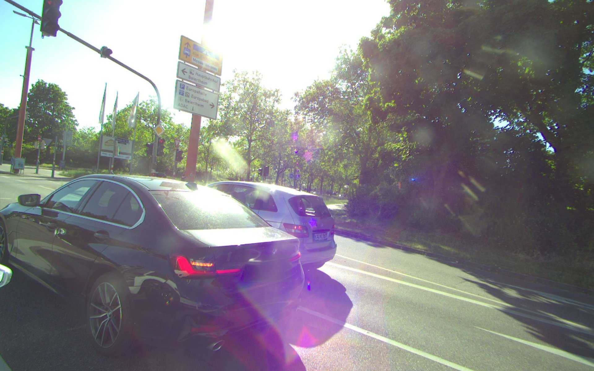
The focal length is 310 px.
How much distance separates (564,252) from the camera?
34.2 feet

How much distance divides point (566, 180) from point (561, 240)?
575 centimetres

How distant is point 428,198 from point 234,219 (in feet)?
47.9

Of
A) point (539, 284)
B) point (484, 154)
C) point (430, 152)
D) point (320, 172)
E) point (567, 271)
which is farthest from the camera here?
point (320, 172)

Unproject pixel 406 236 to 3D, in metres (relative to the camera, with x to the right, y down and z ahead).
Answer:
(4.67, 1.79, 13.21)

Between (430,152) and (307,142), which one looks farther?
(307,142)

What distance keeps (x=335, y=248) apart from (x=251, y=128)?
105 ft

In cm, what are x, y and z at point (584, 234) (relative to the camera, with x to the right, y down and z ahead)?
(982, 135, 1048)

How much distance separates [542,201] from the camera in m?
12.4

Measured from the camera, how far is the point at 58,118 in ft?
174

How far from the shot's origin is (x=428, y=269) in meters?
8.14

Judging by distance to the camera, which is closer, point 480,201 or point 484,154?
point 480,201

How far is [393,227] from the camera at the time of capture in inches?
574

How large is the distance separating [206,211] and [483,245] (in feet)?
39.6

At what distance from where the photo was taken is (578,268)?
9707 mm

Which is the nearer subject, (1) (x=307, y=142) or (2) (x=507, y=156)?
(2) (x=507, y=156)

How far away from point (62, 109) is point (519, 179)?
6558cm

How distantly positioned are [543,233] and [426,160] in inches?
185

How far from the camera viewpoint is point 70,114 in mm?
54943

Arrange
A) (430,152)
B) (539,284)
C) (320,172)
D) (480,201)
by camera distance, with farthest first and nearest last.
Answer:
(320,172), (480,201), (430,152), (539,284)

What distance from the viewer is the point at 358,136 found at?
32488 mm

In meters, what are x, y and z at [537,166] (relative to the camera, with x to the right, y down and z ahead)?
(10.38, -1.13, 13.25)

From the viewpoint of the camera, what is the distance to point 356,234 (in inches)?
519
